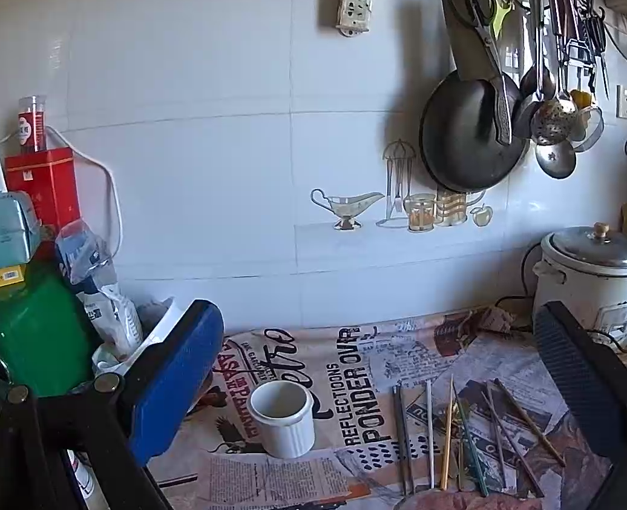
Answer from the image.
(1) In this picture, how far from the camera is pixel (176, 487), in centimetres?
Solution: 42.6cm.
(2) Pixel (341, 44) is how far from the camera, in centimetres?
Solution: 55.1cm.
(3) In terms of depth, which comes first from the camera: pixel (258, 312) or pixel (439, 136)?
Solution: Pixel (439, 136).
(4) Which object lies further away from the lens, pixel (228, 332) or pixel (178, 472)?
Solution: Pixel (228, 332).
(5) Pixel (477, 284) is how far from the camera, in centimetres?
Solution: 74.9cm.
